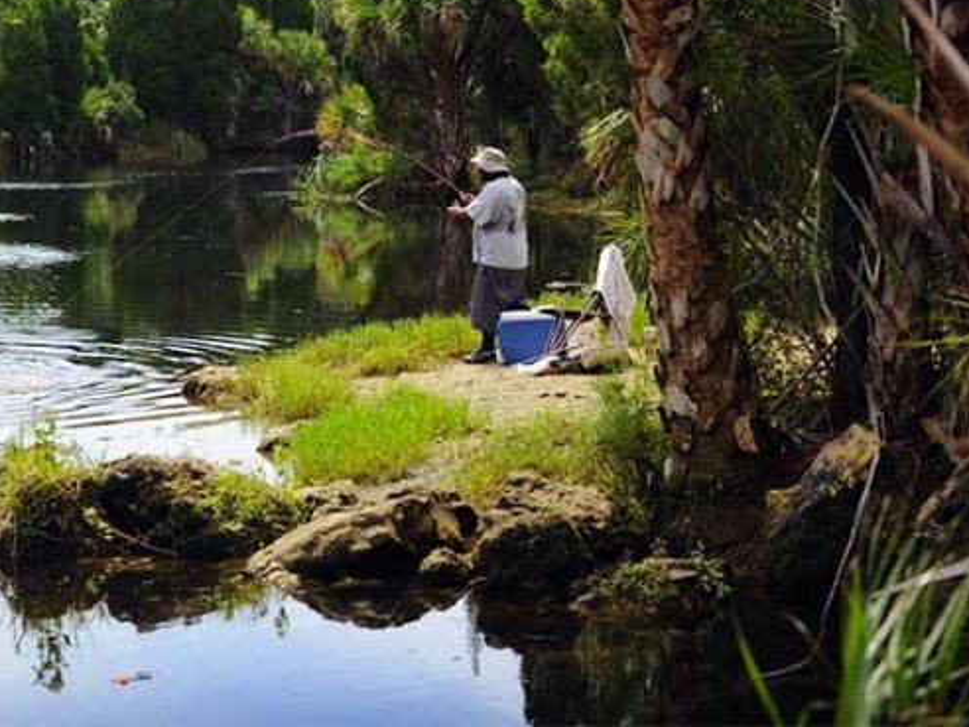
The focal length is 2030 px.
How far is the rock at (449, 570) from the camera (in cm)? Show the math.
Endpoints: (417, 569), (473, 569)
Physical size: about 27.9 cm
Size in the image = 473 - 417 = 56 px
Distance from the camera = focal length * physical size / size in the image = 2030 * 27.9 / 56 = 1011.4 cm
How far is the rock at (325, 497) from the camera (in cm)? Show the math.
Endpoints: (303, 503), (359, 489)
Physical size: about 31.9 cm
Size in the image = sqrt((359 - 303)^2 + (503 - 489)^2) = 58 px
Distance from the camera = focal length * physical size / size in the image = 2030 * 31.9 / 58 = 1116.5 cm
